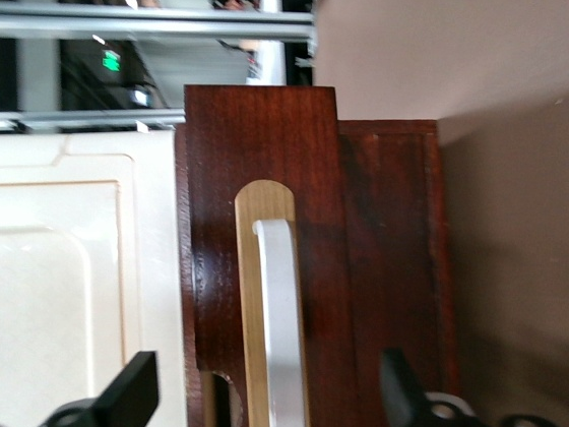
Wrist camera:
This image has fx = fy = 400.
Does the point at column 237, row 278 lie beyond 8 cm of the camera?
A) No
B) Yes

B) Yes

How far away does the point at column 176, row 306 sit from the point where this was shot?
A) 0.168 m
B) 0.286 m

B) 0.286 m

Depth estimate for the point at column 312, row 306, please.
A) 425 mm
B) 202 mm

B) 202 mm

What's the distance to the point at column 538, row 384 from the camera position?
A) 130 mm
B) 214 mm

B) 214 mm

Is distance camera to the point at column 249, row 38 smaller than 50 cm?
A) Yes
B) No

B) No

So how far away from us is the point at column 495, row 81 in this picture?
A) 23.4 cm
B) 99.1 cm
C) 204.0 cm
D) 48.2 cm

A) 23.4 cm

